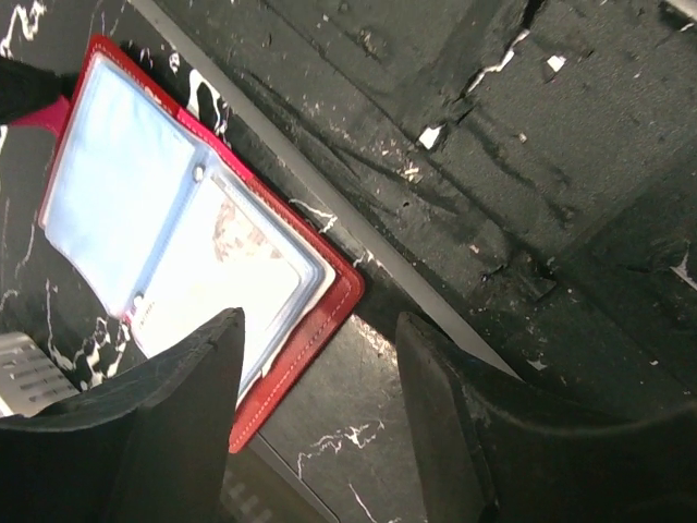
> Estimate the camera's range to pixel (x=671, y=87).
11.2 centimetres.
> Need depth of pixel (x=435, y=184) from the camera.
14.9 centimetres.
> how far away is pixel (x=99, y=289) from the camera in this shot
21.4 centimetres.
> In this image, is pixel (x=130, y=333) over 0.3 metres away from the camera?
No.
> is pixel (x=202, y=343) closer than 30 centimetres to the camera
Yes.
